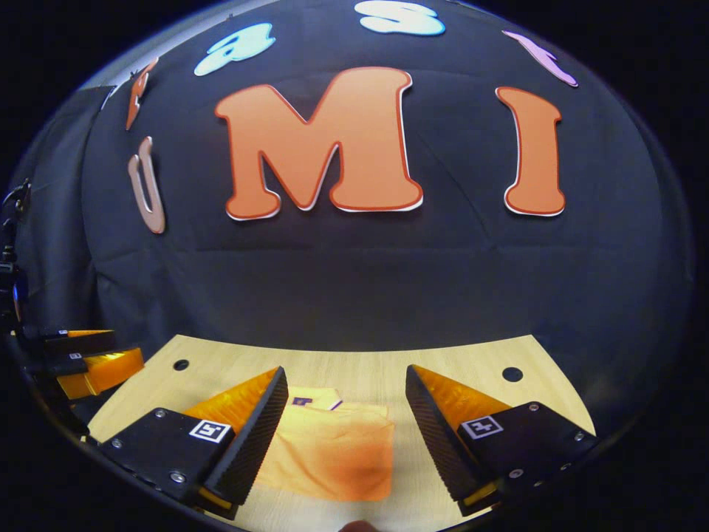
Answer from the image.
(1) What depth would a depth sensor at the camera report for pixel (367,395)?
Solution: about 39.8 cm
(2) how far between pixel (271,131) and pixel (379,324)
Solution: about 47.1 cm
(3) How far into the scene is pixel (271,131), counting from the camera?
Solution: about 31.3 cm
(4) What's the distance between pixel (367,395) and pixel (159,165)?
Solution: about 71.8 cm
